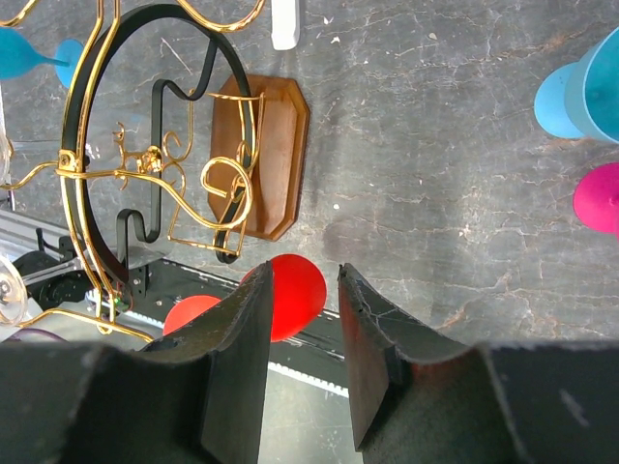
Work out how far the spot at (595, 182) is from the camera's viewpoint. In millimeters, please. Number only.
391
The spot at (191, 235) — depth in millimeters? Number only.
589
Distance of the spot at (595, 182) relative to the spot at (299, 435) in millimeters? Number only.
539
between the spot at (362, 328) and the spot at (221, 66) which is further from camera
spot at (221, 66)
